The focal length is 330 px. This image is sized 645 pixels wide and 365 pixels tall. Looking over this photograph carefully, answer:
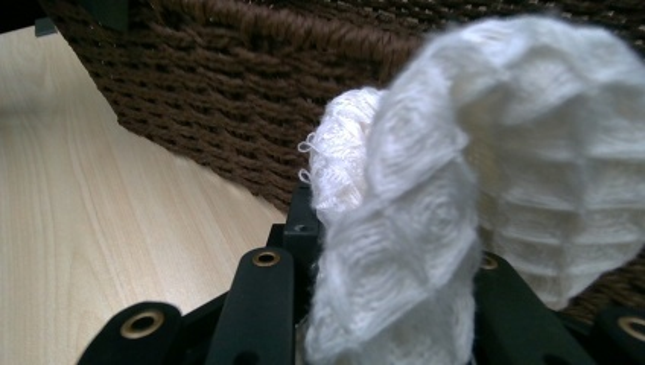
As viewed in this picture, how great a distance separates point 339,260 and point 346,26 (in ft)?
0.240

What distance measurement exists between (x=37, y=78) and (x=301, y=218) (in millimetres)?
369

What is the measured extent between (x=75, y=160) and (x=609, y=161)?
30.0 cm

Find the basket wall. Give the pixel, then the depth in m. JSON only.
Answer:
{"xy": [230, 92], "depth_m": 0.147}

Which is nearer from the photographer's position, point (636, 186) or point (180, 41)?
point (636, 186)

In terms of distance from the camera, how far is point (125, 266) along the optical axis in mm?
187

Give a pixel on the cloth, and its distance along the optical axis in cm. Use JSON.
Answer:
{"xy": [463, 183], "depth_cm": 5.9}

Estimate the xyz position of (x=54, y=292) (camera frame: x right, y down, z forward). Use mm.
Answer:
(-147, 60, 179)

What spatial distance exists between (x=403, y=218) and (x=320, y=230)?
30 millimetres

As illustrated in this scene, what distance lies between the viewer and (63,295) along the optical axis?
0.585ft

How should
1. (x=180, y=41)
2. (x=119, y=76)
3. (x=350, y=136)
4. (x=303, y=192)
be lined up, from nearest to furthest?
(x=350, y=136) → (x=303, y=192) → (x=180, y=41) → (x=119, y=76)

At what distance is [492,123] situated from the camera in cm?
6.2

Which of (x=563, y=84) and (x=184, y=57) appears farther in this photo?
(x=184, y=57)

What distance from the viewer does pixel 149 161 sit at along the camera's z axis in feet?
0.785

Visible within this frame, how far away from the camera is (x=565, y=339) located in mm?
54

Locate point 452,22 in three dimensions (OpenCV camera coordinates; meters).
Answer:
(0.127, -0.156, 0.319)

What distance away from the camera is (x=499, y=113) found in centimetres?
6.0

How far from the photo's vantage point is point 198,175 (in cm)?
22.8

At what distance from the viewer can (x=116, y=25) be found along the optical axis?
146 mm
